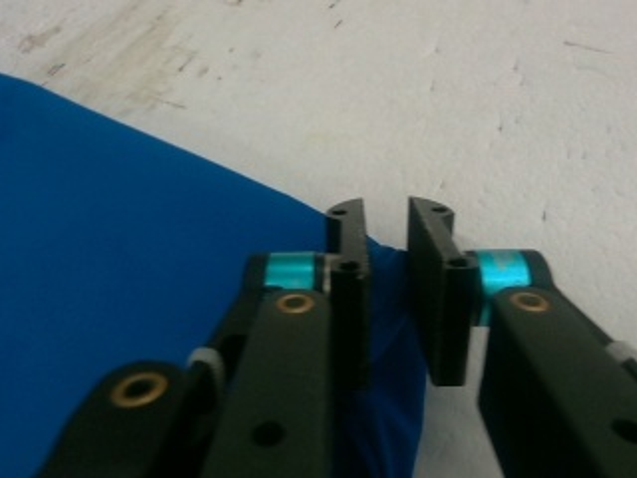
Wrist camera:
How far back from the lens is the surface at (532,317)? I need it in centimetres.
Looks like 6.4 centimetres.
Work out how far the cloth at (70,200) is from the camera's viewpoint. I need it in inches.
The depth is 5.9 inches.
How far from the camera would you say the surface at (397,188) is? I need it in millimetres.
Depth: 129 millimetres.
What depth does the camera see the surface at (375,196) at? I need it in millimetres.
It's about 129 millimetres away.
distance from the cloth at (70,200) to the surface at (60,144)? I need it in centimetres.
3.2 centimetres
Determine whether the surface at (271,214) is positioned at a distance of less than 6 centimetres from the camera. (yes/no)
no
